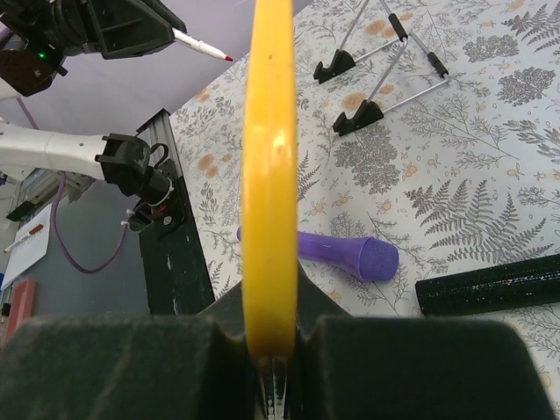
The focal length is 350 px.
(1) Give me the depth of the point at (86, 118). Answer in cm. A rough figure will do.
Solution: about 84 cm
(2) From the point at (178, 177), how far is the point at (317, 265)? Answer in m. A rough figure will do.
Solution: about 0.39 m
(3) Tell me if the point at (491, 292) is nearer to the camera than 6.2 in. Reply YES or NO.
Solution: NO
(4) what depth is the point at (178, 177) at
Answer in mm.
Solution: about 698 mm
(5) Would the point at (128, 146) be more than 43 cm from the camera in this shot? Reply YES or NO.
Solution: YES
